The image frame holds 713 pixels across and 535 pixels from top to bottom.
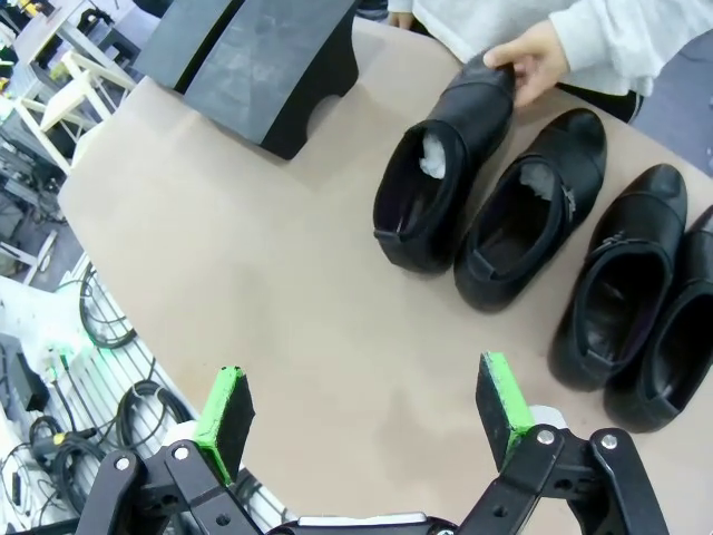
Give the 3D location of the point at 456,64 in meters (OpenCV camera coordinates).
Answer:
(0.135, -0.290, 0.487)

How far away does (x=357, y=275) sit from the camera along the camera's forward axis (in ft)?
1.437

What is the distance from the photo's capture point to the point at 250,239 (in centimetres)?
49.4

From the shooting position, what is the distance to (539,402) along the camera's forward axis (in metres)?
0.344

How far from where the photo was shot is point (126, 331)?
0.698 metres

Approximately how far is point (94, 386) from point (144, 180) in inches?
17.13

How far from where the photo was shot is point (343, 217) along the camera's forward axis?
1.523ft

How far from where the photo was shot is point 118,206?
604 mm

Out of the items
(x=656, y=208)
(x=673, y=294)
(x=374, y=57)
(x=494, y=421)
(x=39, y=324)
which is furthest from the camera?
(x=39, y=324)

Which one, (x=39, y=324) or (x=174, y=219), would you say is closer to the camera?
(x=174, y=219)

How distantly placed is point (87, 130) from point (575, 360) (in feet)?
6.722

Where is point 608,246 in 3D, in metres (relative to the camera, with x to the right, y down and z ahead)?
(0.214, -0.026, 0.298)

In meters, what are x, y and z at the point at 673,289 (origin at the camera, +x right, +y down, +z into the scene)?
(0.277, 0.010, 0.277)

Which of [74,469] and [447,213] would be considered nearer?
[447,213]

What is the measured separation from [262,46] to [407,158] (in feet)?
1.004

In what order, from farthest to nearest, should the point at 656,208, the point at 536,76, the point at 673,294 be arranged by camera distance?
the point at 536,76, the point at 656,208, the point at 673,294

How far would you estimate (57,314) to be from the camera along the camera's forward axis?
0.677m

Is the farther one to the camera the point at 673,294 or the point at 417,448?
the point at 417,448

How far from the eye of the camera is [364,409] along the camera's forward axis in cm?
39.2

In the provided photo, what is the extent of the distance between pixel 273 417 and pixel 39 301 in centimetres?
60.4

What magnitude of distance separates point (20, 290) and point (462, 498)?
83.1 cm

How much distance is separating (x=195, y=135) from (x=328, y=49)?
0.275 metres

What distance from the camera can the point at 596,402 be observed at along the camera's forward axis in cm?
32.7
